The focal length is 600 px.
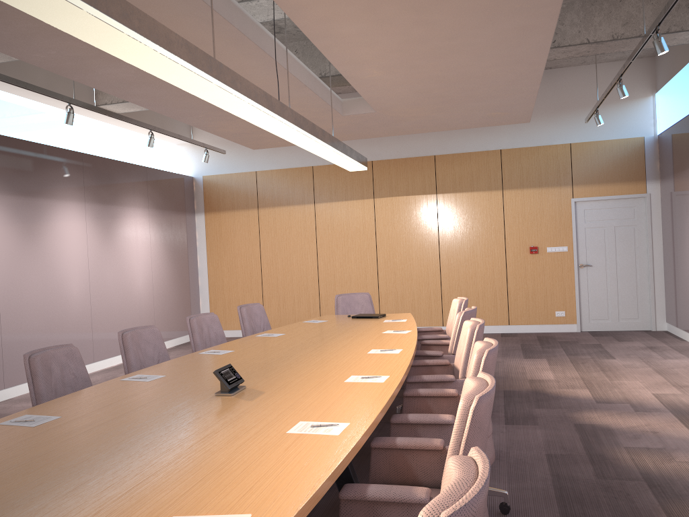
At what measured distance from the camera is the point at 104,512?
5.86 feet

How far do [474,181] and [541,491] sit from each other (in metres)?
7.01

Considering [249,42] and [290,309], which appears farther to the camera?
[290,309]

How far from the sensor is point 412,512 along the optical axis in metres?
2.14

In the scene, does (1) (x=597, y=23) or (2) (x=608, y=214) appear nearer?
(1) (x=597, y=23)

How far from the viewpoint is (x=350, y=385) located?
3311 mm

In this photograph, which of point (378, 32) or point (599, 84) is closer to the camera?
point (378, 32)

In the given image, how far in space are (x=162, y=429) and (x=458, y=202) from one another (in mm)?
8081

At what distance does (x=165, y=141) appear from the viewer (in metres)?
11.0

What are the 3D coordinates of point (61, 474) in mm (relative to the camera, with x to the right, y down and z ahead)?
(-1009, 772, 2129)

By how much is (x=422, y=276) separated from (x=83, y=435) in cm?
804

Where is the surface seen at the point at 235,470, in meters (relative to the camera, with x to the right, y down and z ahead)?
(-0.38, 0.74, 2.09)

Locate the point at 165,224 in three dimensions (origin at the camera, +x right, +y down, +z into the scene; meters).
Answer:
(-3.07, -0.58, 10.23)

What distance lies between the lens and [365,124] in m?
7.59

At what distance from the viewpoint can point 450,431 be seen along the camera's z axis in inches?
120

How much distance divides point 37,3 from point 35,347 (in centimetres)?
619

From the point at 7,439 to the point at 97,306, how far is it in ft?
20.1

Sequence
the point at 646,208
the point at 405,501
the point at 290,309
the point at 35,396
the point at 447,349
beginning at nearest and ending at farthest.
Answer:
1. the point at 405,501
2. the point at 35,396
3. the point at 447,349
4. the point at 646,208
5. the point at 290,309

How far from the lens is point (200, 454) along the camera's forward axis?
89.3 inches

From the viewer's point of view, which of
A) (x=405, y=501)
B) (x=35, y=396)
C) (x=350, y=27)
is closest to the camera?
(x=405, y=501)

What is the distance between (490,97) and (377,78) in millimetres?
1604

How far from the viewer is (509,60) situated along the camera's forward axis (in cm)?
526

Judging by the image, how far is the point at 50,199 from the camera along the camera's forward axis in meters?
7.62
